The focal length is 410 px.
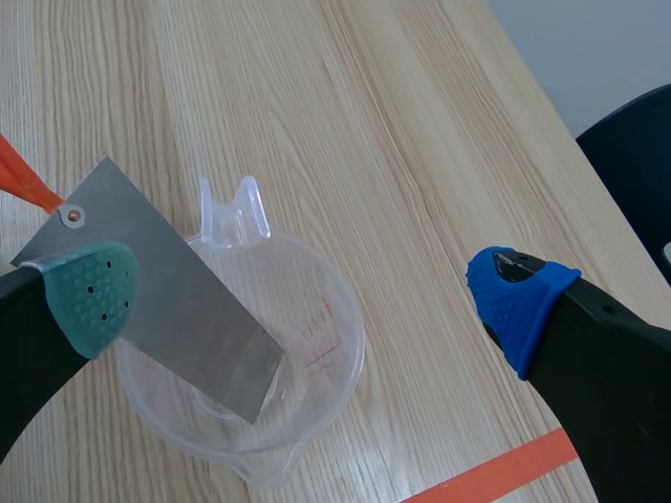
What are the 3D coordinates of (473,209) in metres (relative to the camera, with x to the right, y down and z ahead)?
(0.109, -0.034, 0.341)

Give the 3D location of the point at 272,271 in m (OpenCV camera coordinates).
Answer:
(-0.034, 0.011, 0.202)

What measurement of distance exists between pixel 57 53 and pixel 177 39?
8.7 centimetres

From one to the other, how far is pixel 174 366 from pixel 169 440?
0.036 m

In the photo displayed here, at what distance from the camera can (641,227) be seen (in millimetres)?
505

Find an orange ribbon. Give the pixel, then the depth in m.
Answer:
(26, 178), 0.111 m

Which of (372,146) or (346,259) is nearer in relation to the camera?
(346,259)

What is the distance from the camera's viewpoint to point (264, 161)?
11.90 inches

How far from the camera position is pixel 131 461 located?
0.200 m

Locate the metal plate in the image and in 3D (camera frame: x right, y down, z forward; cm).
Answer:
(169,294), at (-6.7, 1.8, 15.9)

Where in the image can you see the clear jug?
(336,326)

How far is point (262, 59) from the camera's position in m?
0.349

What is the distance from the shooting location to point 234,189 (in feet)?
0.934

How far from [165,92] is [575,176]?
0.376 metres

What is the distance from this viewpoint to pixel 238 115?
1.031 ft

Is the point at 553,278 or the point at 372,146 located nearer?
the point at 553,278

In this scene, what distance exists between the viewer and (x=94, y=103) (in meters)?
0.283

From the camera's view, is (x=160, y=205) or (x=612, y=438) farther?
(x=160, y=205)

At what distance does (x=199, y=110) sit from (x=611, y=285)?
1.200 feet

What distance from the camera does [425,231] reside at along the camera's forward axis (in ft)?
1.036
